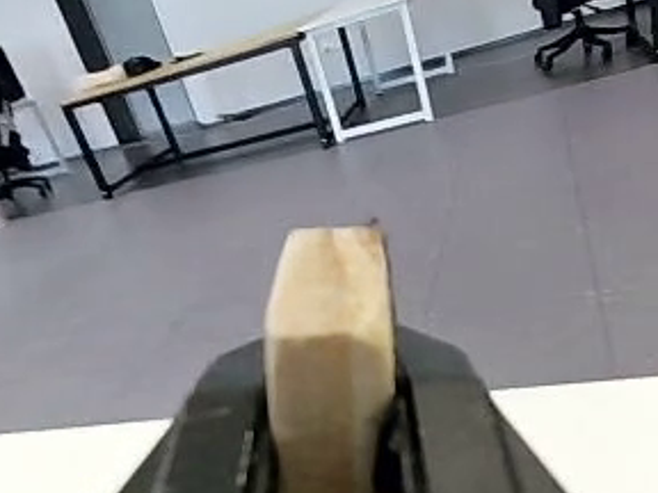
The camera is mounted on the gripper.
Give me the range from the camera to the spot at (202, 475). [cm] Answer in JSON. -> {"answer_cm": 6.8}
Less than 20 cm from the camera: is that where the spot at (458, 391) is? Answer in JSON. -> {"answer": true}
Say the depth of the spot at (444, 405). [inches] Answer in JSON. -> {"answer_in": 2.9}
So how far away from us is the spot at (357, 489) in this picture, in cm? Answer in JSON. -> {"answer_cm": 7.4}
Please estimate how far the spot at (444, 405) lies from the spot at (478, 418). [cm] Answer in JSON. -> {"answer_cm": 0.4}
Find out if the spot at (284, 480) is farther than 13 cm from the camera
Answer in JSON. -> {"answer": false}
